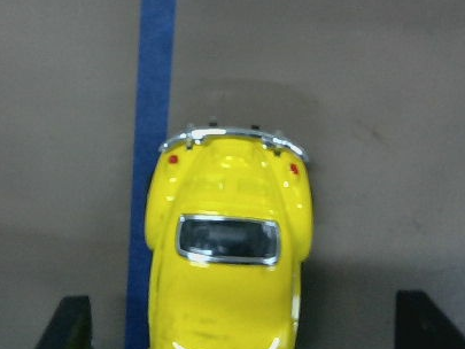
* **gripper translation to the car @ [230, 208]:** left: 0.5 centimeters; up: 3.8 centimeters; back: 2.2 centimeters
